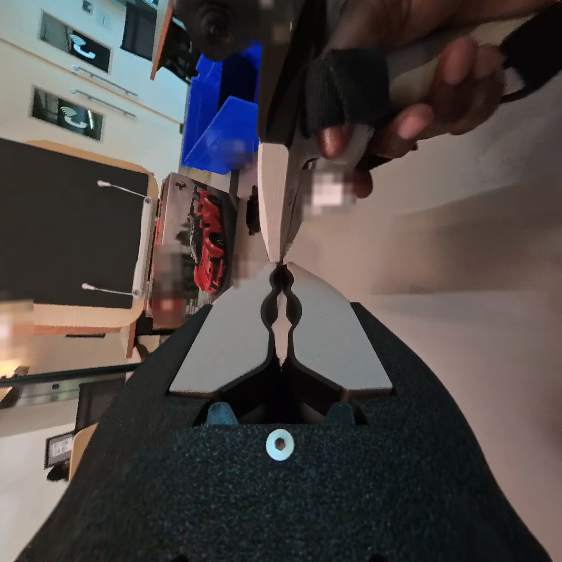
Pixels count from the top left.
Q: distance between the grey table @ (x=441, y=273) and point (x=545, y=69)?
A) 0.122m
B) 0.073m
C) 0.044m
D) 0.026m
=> A
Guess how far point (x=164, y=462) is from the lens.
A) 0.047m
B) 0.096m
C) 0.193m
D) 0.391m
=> A
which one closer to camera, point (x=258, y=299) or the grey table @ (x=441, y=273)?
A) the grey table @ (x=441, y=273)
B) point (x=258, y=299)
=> B
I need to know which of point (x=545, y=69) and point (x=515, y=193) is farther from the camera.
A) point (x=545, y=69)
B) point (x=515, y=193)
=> B
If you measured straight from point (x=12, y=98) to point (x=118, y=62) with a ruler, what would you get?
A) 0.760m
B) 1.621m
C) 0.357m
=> B
